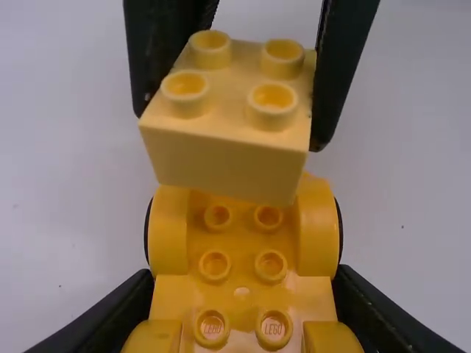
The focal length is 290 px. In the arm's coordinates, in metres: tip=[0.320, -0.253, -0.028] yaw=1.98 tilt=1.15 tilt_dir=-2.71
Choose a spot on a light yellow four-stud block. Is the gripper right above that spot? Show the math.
Light yellow four-stud block: at (228, 146)
Going straight down, the gripper lands at: (243, 283)
Offset right in the image: about 0.001 m
Offset up in the image: about 0.005 m
Image right, in the arm's axes = (cos(yaw), sin(yaw)) = (cos(1.98), sin(1.98)) = (-0.398, 0.917)
Image up, in the arm's axes = (-sin(yaw), cos(yaw)) = (-0.917, -0.398)
Move = offset right * image right + offset up * image up = 0.001 * (-0.398, 0.917) + 0.005 * (-0.917, -0.398) = (-0.005, -0.001) m
Target = tip + move = (0.320, -0.253) + (-0.005, -0.001) = (0.315, -0.254) m
Distance to move = sqrt((-0.005)^2 + (-0.001)^2) = 0.005 m
Lined up (within 0.02 m)? 0.005 < 0.02, so yes
